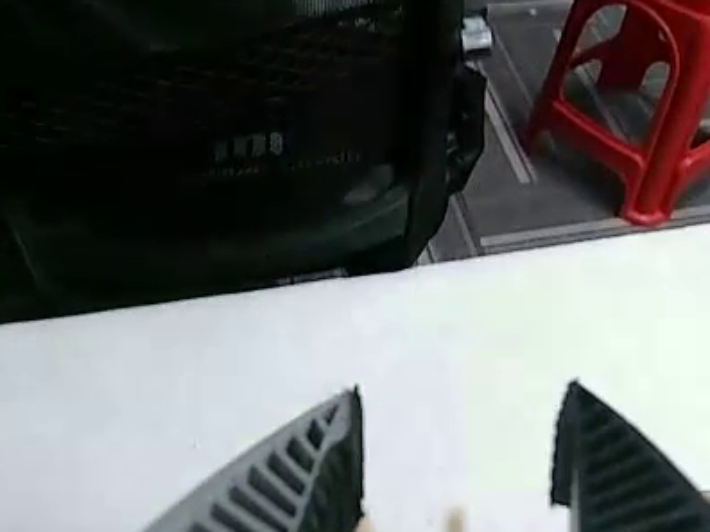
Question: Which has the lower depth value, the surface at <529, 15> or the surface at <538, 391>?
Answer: The surface at <538, 391>.

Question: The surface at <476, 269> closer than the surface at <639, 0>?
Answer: Yes.

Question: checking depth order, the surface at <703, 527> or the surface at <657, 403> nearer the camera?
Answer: The surface at <703, 527>.

